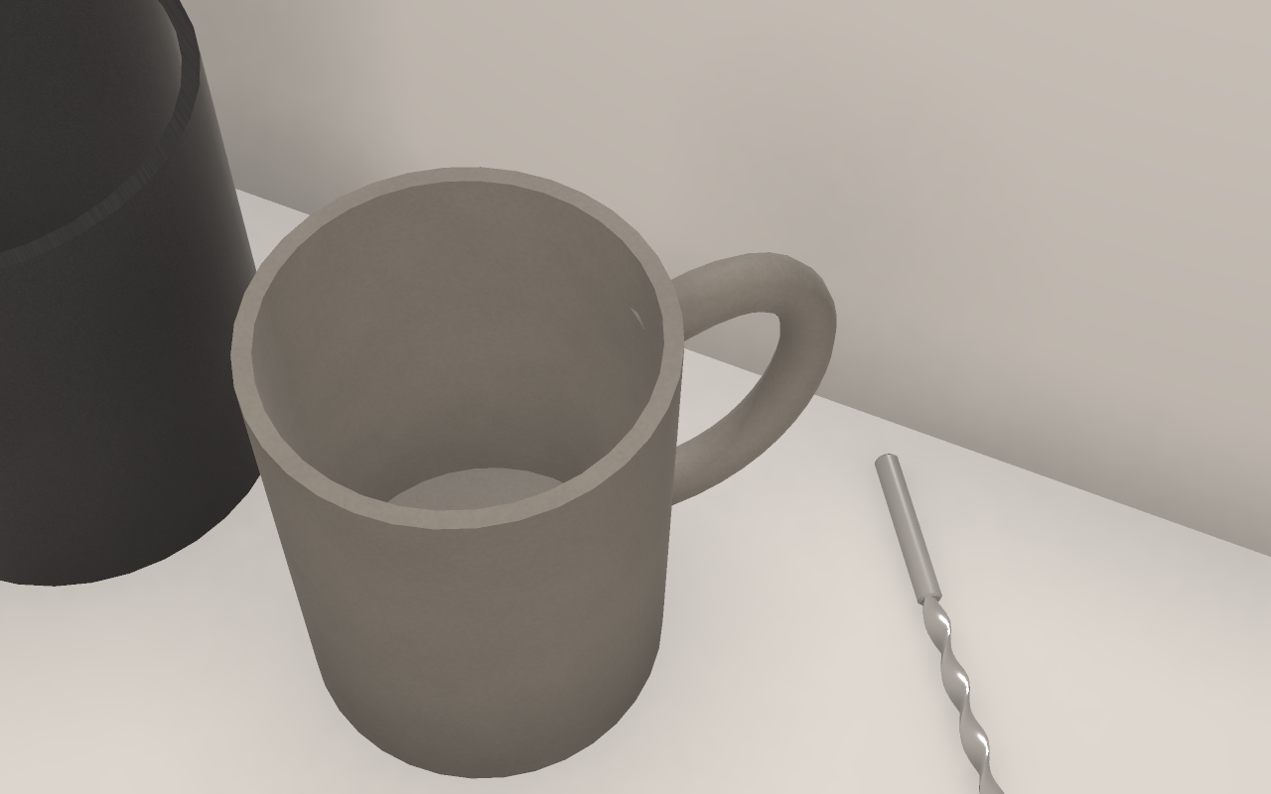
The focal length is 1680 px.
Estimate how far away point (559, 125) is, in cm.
31.9
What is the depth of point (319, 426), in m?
0.291
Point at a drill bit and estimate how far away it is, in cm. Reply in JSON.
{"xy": [934, 614], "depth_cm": 32.0}
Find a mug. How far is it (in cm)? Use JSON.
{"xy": [485, 404], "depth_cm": 31.8}
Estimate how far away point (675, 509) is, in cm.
33.6
